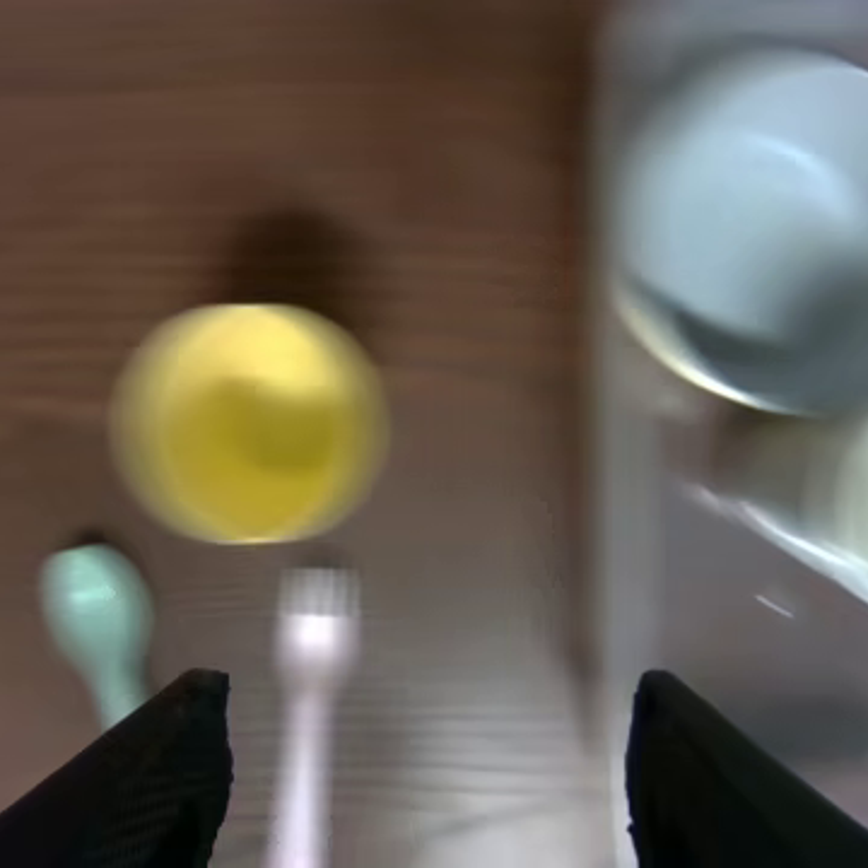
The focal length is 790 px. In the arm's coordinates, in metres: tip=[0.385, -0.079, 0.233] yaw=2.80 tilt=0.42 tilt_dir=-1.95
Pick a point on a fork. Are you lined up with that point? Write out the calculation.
Fork: at (317, 613)
Going straight down, the gripper lands at: (403, 491)
Error right in the image ≈ -0.037 m
Error up in the image ≈ -0.054 m
Image right, in the arm's axes = (cos(yaw), sin(yaw)) = (cos(2.80), sin(2.80)) = (-0.942, 0.335)
Image up, in the arm's axes = (-sin(yaw), cos(yaw)) = (-0.335, -0.942)
Move = error right × image right + error up × image up = -0.037 × (-0.942, 0.335) + (-0.054) × (-0.335, -0.942) = (0.053, 0.038) m
New position = tip + move = (0.385, -0.079) + (0.053, 0.038) = (0.438, -0.041) m
Distance to move = √(0.053² + 0.038²) = 0.065 m
Lined up (within 0.02 m)? 0.065 ≥ 0.02, so no
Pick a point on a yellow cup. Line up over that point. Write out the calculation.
Yellow cup: at (247, 413)
Going straight down, the gripper lands at: (403, 491)
Error right in the image ≈ -0.054 m
Error up in the image ≈ 0.034 m
Image right, in the arm's axes = (cos(yaw), sin(yaw)) = (cos(2.80), sin(2.80)) = (-0.942, 0.335)
Image up, in the arm's axes = (-sin(yaw), cos(yaw)) = (-0.335, -0.942)
Move = error right × image right + error up × image up = -0.054 × (-0.942, 0.335) + 0.034 × (-0.335, -0.942) = (0.039, -0.050) m
New position = tip + move = (0.385, -0.079) + (0.039, -0.050) = (0.424, -0.129) m
Distance to move = √(0.039² + (-0.050)²) = 0.063 m
Lined up to begin with (within 0.02 m)? 0.063 ≥ 0.02, so no
